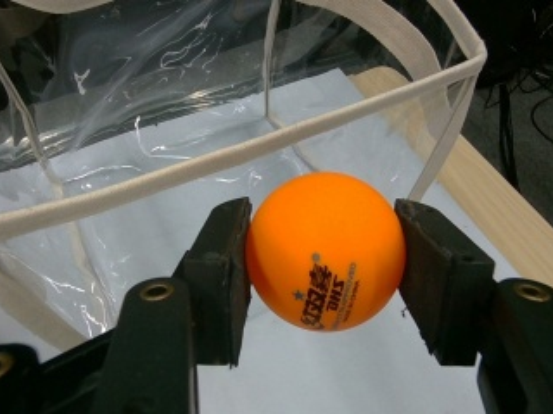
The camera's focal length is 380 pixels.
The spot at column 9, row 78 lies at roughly 10.2 in from the camera.
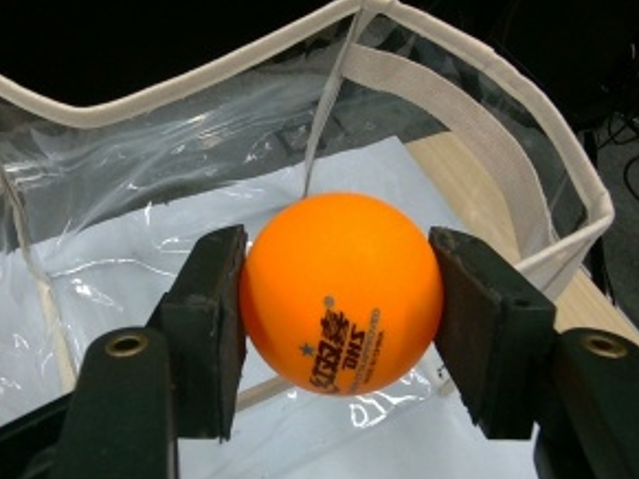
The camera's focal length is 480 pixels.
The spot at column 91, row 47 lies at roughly 28.0 in from the camera.
